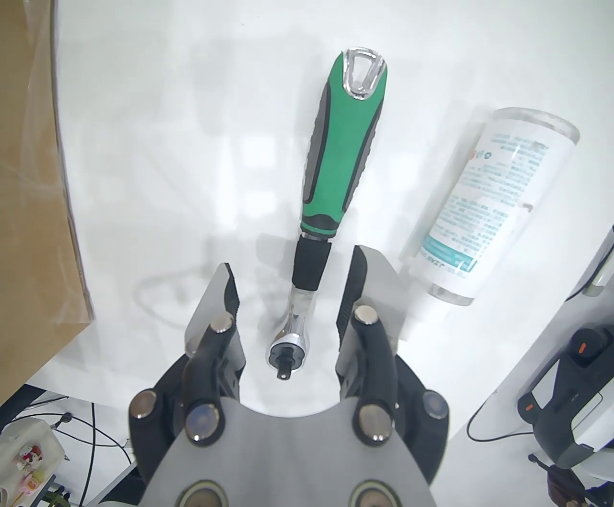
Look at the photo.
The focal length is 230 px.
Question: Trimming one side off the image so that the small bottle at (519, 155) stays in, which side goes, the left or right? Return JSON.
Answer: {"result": "left"}

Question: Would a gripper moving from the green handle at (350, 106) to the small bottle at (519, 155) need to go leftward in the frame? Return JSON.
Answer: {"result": "no"}

